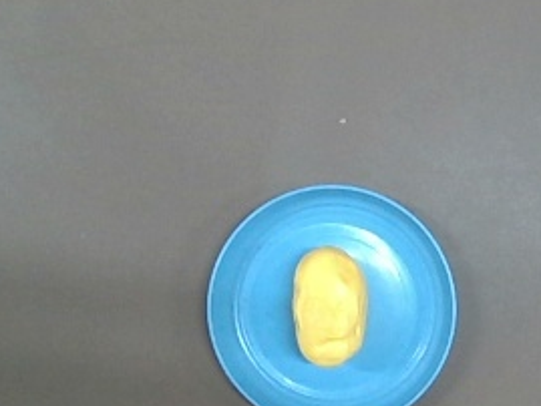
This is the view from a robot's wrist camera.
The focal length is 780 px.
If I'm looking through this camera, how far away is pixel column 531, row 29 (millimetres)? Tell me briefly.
Looks like 622 mm.
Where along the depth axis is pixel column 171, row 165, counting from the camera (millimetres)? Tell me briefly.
662 mm.
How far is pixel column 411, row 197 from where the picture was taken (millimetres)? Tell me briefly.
I'd estimate 630 mm.
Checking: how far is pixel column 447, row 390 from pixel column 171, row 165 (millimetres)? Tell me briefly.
I'd say 291 mm.
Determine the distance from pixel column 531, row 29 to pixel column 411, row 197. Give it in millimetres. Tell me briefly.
Straight line: 167 mm.
